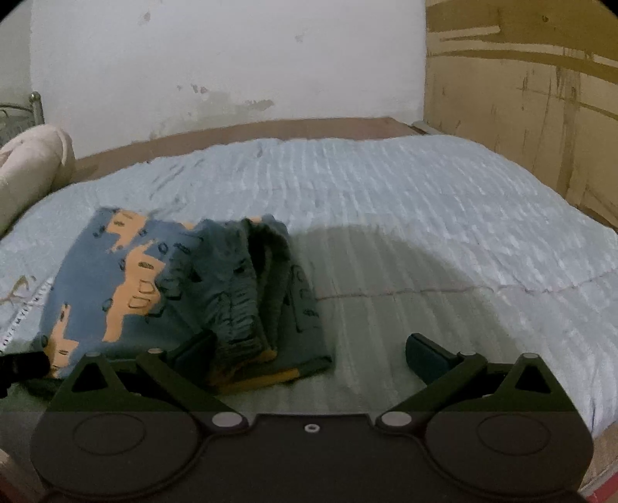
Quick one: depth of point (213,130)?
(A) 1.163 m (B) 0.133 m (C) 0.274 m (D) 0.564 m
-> A
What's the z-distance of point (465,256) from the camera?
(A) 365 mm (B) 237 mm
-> B
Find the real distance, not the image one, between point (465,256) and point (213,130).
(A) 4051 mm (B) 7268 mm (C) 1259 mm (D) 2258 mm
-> C
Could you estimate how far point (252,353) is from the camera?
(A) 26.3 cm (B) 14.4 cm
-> B
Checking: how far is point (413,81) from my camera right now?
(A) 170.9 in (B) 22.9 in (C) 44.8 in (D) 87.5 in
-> C
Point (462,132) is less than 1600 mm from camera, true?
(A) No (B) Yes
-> B
